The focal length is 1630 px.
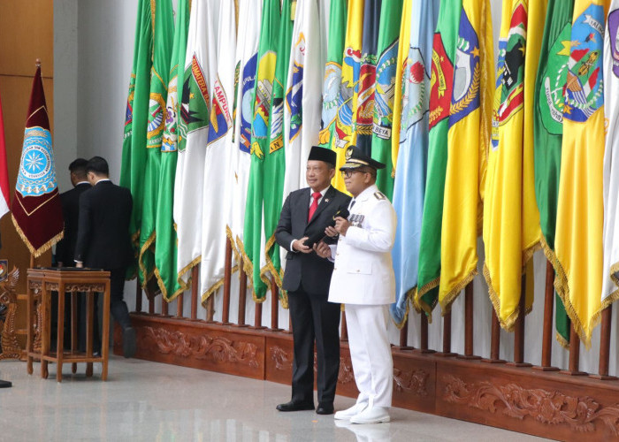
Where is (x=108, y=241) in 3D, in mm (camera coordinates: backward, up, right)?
(-12504, -160, -1545)

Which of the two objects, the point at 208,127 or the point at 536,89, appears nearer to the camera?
the point at 536,89

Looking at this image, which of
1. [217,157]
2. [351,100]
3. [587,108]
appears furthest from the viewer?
[217,157]

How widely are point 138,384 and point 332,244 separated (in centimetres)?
238

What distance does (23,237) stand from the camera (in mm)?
12663

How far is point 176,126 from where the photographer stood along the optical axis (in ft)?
42.0

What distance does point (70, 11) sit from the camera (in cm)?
1586

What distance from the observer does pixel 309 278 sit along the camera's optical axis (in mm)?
8847

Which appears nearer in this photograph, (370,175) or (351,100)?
(370,175)

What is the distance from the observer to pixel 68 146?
621 inches

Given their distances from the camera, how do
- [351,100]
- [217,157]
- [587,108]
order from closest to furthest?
[587,108]
[351,100]
[217,157]

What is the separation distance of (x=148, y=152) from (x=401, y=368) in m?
4.37

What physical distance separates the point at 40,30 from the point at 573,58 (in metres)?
6.88

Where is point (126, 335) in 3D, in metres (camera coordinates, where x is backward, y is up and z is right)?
(-11.99, -0.84, -1.35)

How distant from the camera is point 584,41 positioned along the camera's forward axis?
7804 mm

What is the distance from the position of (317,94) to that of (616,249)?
3.68 meters

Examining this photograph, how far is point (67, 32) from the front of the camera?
15.8m

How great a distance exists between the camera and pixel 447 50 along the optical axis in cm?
911

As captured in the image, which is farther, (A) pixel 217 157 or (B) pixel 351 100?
(A) pixel 217 157

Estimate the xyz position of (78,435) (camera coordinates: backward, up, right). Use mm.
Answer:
(-7603, -1001, -1080)

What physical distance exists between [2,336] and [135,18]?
3533 mm

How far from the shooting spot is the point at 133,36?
14.7m

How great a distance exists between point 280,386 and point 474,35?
3030mm
